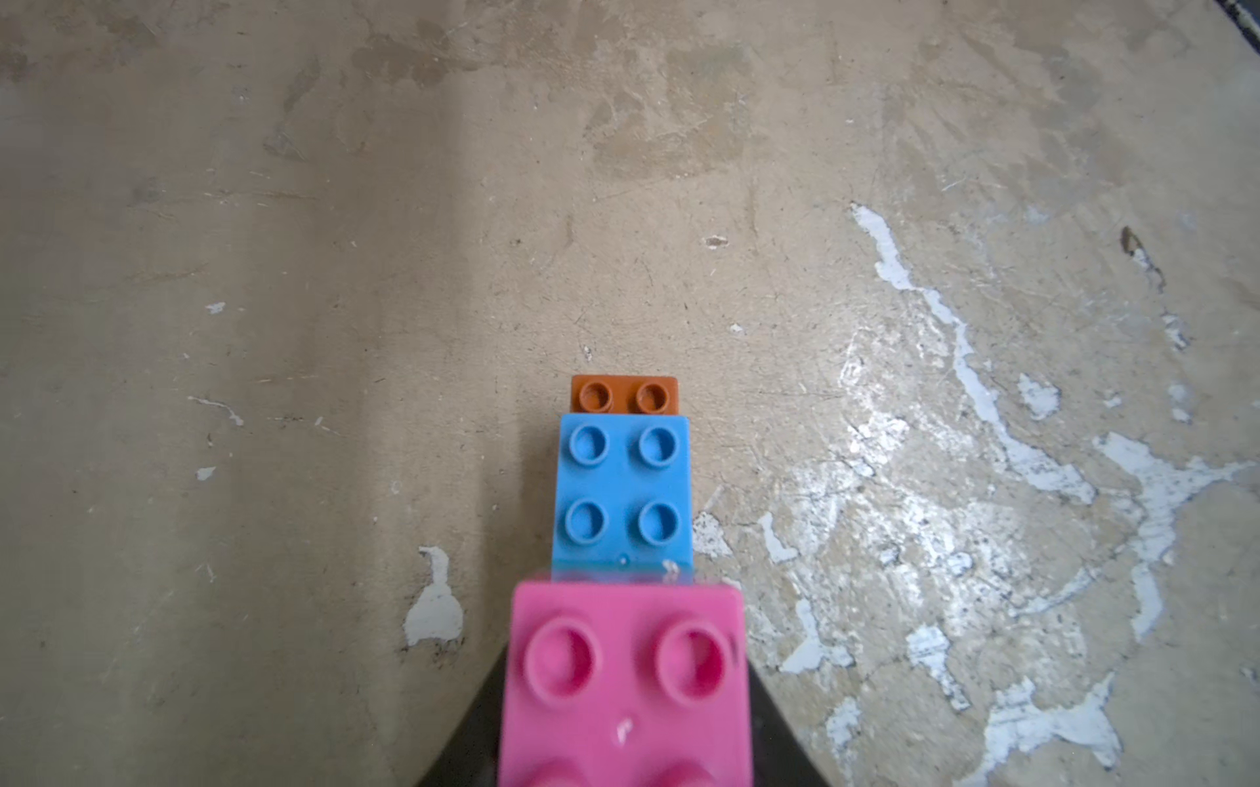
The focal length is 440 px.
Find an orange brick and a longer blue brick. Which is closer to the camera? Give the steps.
Orange brick: at (627, 395), depth ≈ 12.6 cm
Longer blue brick: at (623, 477), depth ≈ 10.0 cm
Comparison: 10.0 < 12.6
Closer to the camera: longer blue brick
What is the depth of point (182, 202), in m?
0.219
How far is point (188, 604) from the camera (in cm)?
16.1
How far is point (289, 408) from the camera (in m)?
0.181
